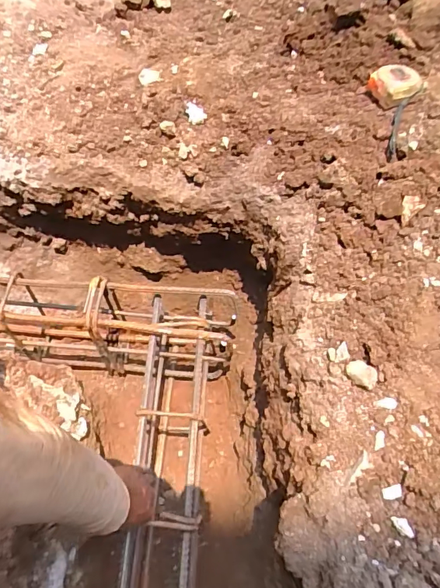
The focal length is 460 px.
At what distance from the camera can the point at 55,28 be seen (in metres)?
1.057

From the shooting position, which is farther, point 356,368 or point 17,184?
point 17,184

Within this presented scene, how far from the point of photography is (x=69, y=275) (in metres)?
1.049

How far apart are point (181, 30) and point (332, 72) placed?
416mm

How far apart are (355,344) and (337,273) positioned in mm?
126

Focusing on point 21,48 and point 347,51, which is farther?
point 21,48

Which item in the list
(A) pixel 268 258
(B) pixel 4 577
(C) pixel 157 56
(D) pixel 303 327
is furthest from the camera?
(C) pixel 157 56

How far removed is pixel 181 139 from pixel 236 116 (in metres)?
0.111

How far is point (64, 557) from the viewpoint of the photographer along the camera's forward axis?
0.664 m

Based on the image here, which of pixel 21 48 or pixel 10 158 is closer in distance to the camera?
pixel 10 158

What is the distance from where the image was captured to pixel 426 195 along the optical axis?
67.5 centimetres

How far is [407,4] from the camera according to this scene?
0.970m

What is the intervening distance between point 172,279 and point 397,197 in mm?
521

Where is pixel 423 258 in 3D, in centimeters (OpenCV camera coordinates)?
(28.4, -4.9, 63.4)

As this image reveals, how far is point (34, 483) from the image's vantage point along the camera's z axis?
32.2 centimetres

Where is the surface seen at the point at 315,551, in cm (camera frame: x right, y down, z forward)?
(10.8, 28.9, 51.3)

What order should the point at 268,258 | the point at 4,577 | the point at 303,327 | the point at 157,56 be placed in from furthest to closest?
1. the point at 157,56
2. the point at 268,258
3. the point at 303,327
4. the point at 4,577

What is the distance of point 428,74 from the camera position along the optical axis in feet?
2.763

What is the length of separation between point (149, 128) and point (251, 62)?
0.874 feet

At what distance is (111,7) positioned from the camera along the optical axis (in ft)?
3.650

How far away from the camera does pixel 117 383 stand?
101.7 cm

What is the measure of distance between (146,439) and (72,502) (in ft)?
1.821

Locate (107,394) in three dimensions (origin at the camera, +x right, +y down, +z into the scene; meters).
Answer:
(-0.241, 0.215, 0.973)
